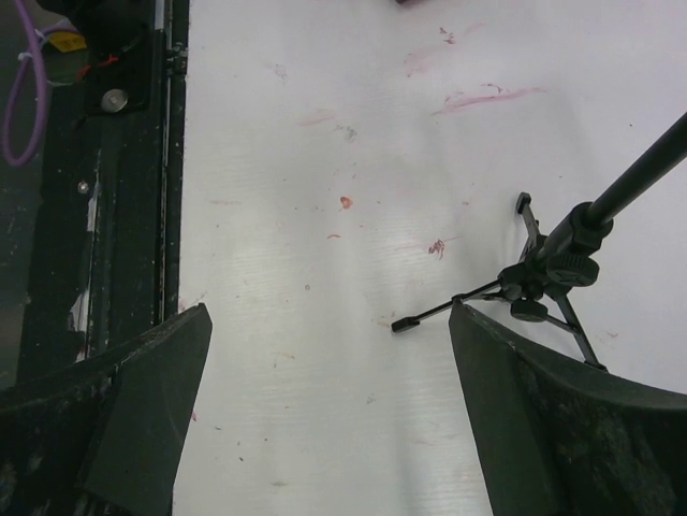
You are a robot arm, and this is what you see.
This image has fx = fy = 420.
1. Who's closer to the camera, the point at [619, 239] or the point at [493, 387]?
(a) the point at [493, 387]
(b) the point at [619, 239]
a
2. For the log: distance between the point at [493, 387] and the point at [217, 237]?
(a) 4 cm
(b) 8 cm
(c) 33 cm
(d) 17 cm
c
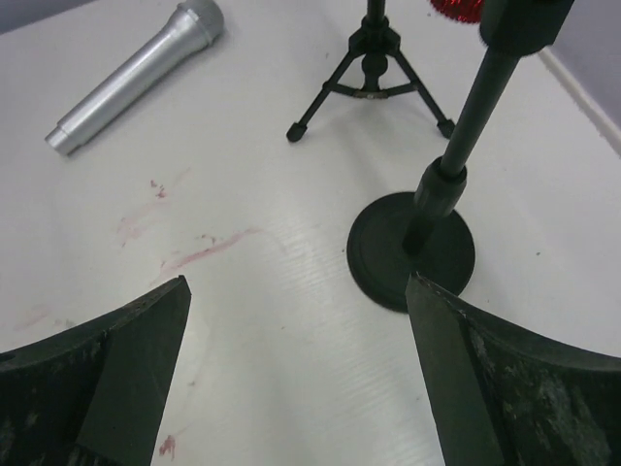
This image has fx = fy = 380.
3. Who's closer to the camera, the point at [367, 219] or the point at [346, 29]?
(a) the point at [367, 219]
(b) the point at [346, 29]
a
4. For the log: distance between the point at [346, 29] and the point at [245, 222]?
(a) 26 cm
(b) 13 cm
a
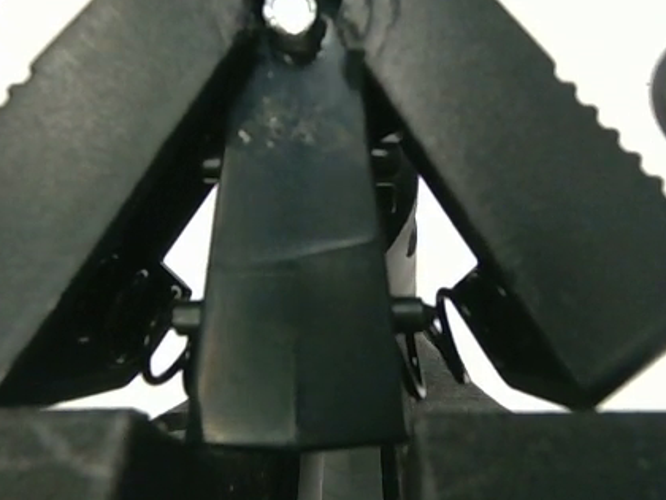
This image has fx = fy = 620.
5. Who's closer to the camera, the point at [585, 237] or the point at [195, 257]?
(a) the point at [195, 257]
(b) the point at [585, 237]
b
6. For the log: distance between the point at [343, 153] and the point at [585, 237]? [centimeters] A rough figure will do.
3 cm
